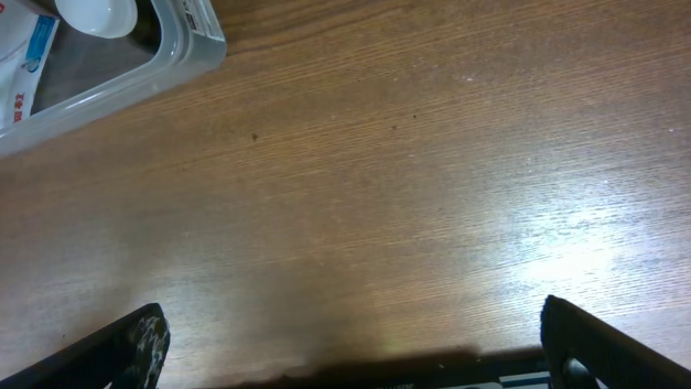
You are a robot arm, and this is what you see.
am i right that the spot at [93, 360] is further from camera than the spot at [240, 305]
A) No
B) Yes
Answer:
A
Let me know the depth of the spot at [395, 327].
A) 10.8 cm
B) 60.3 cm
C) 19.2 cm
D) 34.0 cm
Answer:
D
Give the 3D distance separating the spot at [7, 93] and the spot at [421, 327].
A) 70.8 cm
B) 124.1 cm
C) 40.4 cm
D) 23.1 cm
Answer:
C
